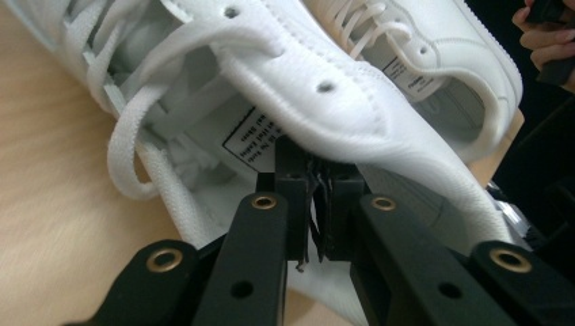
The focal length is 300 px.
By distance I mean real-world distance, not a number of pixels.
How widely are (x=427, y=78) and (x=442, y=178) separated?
187 millimetres

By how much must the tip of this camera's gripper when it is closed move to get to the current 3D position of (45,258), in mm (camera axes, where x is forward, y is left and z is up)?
(15, 106, -45)

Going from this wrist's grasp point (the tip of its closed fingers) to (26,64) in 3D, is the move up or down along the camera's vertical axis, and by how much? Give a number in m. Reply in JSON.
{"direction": "up", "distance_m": 0.048}

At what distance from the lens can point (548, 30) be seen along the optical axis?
31.7 cm

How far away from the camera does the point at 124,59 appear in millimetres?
121

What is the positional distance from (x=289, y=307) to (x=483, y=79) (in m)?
0.224

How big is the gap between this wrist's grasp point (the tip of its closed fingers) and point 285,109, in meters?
0.024

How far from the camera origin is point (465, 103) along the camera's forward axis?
11.57 inches

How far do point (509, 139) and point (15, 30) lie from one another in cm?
51.5

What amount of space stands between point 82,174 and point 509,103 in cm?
30.5

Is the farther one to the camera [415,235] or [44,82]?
[44,82]

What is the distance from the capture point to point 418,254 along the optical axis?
0.195 feet

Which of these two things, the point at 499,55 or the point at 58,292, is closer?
the point at 58,292

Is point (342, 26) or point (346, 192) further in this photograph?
point (342, 26)

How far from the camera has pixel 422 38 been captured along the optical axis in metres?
0.221

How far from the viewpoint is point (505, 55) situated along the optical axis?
0.262 meters

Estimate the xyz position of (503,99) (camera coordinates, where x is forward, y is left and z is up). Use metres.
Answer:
(0.234, -0.173, 0.051)

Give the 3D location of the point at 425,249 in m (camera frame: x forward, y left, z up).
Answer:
(0.061, -0.029, -0.018)

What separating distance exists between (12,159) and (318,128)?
5.62 inches

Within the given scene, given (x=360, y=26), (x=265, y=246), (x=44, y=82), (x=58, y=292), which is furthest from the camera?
(x=360, y=26)

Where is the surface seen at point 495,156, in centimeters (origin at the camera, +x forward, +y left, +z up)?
(35.2, -25.1, 0.8)

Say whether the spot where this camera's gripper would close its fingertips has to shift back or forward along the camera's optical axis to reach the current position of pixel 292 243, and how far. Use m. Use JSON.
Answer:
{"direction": "back", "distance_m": 0.021}

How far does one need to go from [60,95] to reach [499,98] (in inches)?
11.87

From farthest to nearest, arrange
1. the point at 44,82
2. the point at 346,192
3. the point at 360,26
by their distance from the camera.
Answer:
1. the point at 360,26
2. the point at 44,82
3. the point at 346,192

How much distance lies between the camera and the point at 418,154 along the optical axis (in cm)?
8.7

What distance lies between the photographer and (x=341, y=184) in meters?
0.084

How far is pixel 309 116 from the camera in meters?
0.086
